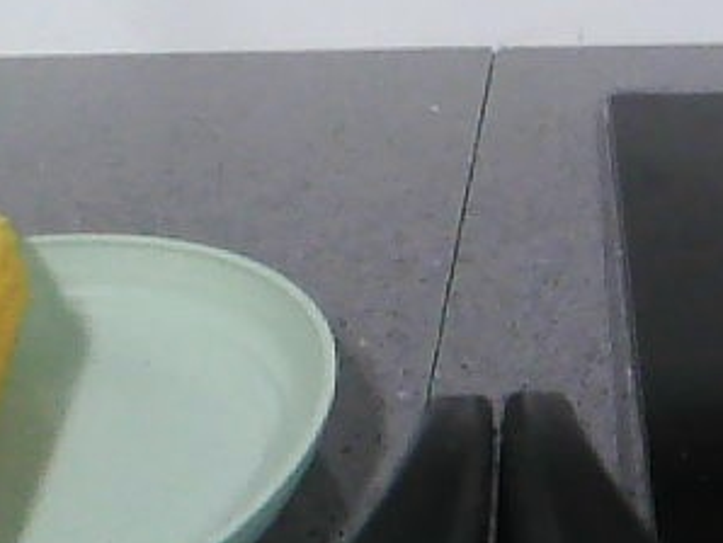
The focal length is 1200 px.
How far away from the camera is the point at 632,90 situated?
0.553m

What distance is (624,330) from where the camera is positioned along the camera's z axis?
35.7cm

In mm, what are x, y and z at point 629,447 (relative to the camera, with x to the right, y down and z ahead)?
(69, 45, 305)

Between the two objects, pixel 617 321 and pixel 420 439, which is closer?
pixel 420 439

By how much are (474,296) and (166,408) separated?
105mm

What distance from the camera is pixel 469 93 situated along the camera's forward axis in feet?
1.846

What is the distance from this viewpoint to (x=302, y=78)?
0.603 metres

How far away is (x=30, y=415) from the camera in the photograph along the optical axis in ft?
1.098

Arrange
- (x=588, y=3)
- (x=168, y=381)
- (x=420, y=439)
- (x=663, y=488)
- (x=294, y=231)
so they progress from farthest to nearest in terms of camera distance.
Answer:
1. (x=588, y=3)
2. (x=294, y=231)
3. (x=168, y=381)
4. (x=663, y=488)
5. (x=420, y=439)

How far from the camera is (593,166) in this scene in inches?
18.78

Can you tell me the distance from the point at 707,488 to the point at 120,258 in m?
0.198

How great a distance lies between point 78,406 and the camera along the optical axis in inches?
13.18

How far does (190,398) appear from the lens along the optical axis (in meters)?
0.332

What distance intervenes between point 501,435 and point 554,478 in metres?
0.013

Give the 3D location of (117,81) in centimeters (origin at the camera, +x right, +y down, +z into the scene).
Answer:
(-12.4, -9.8, 62.7)

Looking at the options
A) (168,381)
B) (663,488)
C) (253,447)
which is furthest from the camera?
(168,381)

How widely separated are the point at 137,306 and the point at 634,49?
34.8cm

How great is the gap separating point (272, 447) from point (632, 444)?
0.299 ft

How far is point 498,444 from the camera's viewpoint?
10.7 cm

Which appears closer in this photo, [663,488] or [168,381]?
[663,488]

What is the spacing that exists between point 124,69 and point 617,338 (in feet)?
1.256

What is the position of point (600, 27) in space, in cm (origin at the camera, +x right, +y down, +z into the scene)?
(13.0, -13.3, 63.9)
